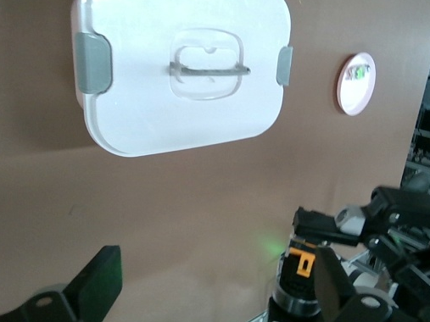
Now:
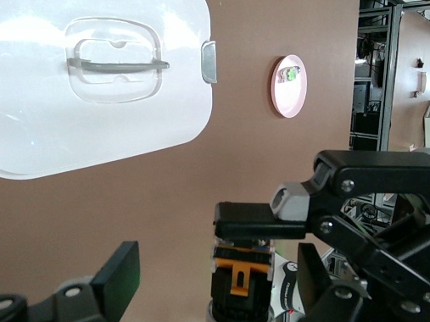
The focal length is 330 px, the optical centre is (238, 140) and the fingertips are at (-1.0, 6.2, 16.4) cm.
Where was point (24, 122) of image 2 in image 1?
[134, 112]
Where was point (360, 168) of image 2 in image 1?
[406, 207]
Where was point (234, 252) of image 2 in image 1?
[304, 246]
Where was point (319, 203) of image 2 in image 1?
[371, 225]
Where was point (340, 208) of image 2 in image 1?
[386, 230]
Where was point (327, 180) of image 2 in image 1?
[380, 211]
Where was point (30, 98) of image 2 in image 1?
[141, 94]
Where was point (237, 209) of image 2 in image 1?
[311, 218]
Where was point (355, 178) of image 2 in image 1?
[401, 213]
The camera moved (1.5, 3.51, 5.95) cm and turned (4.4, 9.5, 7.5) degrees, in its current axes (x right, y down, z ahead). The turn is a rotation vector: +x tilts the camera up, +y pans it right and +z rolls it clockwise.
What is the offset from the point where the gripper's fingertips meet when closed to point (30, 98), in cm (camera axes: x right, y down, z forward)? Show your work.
Same point in image 1: (141, 94)
Lens distortion: small
Without the rotation = (141, 94) rotated by (-4.4, -9.5, -7.5) degrees = (75, 135)
Shift in x = 75 − 30 = 45 px
Pixels from centre = 75 − 238 = -163 px
Depth = (focal length × move right − pixels from centre × move ahead) ÷ shift = (330 × 1.5 − (-163) × 5.95) ÷ 45 = (495 − (-969.85)) ÷ 45 = 1464.85 ÷ 45 = 32.6 cm
Right of the camera ≈ -20.7 cm
Down from the camera ≈ -4.2 cm
Offset = (right, down, depth) − fingertips = (-20.7, -4.2, 32.6) − (-1.0, 6.2, 16.4) = (-19.7, -10.4, 16.2) cm
Between the fingers? no
